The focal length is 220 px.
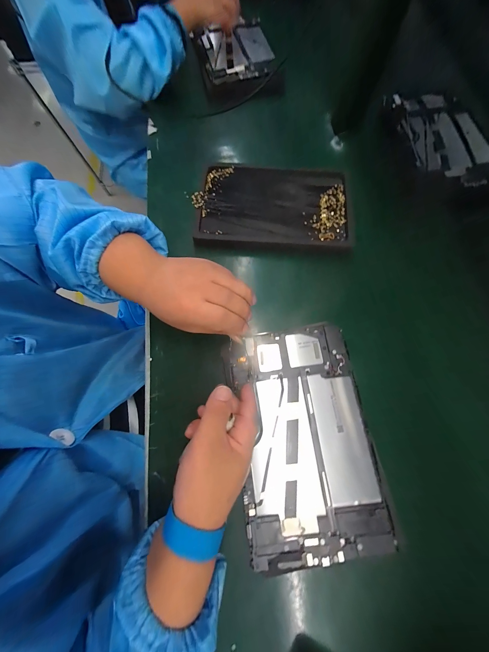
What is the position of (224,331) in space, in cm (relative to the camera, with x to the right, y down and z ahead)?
(-1.8, 0.5, 20.5)

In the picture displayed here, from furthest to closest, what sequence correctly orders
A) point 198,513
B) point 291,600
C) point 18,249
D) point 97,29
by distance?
1. point 97,29
2. point 291,600
3. point 18,249
4. point 198,513

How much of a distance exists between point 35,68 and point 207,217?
3.725 feet

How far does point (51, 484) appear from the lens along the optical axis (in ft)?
0.601

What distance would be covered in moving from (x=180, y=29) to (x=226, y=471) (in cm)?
69.2

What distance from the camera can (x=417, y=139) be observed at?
388mm

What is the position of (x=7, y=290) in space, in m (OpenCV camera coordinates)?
(-0.211, -0.032, 0.200)

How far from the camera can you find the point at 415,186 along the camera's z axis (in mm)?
398

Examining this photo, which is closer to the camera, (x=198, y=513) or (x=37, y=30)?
(x=198, y=513)

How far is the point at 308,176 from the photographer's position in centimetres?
37.8

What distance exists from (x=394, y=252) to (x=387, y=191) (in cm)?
11.8

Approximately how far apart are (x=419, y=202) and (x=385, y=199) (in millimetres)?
59

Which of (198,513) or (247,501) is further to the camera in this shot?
(247,501)

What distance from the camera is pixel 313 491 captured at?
9.57 inches

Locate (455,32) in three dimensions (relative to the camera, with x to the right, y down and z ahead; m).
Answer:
(0.659, -0.917, 0.703)

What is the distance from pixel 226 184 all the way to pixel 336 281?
309mm

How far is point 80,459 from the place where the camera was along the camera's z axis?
0.212 m

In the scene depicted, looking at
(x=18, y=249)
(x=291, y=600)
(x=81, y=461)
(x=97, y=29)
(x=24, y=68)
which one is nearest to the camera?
(x=18, y=249)

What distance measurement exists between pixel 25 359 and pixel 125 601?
199 mm

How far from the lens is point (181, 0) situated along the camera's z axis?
40.7cm

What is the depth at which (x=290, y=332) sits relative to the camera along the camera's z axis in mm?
292

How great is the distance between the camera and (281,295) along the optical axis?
0.526 metres
